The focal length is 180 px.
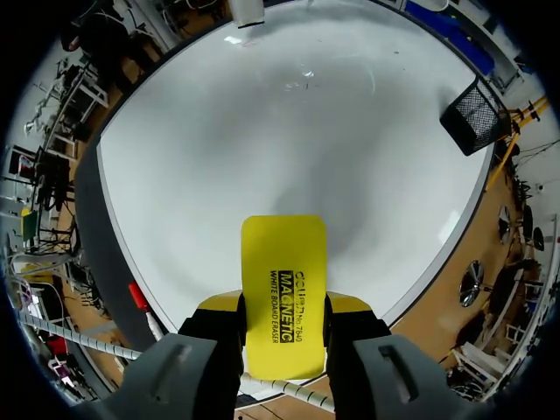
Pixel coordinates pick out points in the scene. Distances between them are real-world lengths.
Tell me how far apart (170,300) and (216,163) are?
177 mm

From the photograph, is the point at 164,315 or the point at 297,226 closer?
the point at 297,226

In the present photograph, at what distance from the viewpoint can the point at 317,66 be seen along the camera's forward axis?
19.4 cm

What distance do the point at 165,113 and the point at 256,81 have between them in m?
0.15

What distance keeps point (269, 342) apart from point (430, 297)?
20.1 centimetres

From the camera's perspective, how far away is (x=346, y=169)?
0.18 m

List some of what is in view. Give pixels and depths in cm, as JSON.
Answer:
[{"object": "board", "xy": [289, 122], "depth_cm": 18.7}, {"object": "eraser", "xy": [282, 290], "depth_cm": 10.5}]

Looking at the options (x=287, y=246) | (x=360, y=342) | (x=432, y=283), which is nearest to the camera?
(x=360, y=342)

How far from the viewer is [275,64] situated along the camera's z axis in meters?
0.20

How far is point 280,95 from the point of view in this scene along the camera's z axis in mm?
192

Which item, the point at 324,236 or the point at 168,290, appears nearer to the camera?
the point at 324,236

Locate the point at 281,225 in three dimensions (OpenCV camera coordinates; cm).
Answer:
(-0.2, 0.7, 11.3)

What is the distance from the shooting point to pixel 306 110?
18.7 centimetres

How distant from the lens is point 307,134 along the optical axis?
0.18 meters

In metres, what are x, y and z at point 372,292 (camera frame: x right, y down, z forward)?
(0.090, 0.080, 0.161)

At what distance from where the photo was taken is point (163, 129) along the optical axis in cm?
20.6

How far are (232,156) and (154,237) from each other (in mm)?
141

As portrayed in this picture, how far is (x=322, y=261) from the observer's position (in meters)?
0.11
